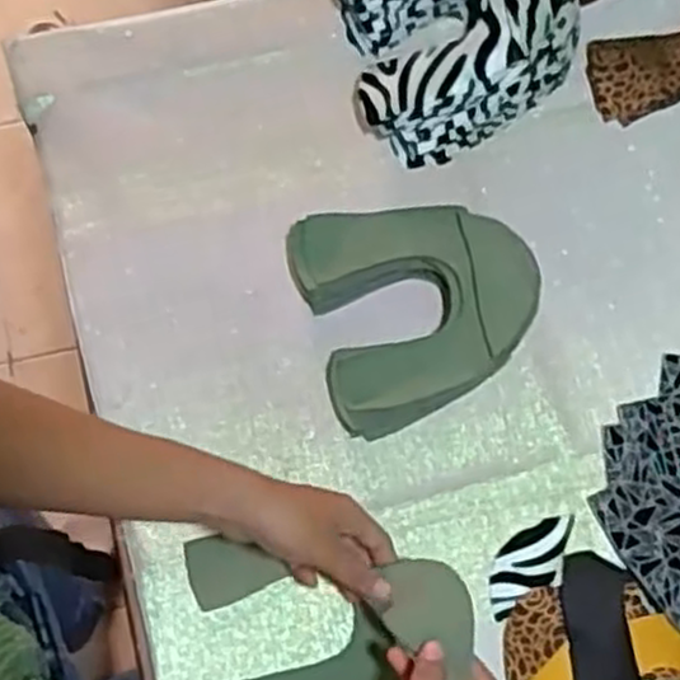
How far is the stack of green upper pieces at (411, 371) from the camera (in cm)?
69.1
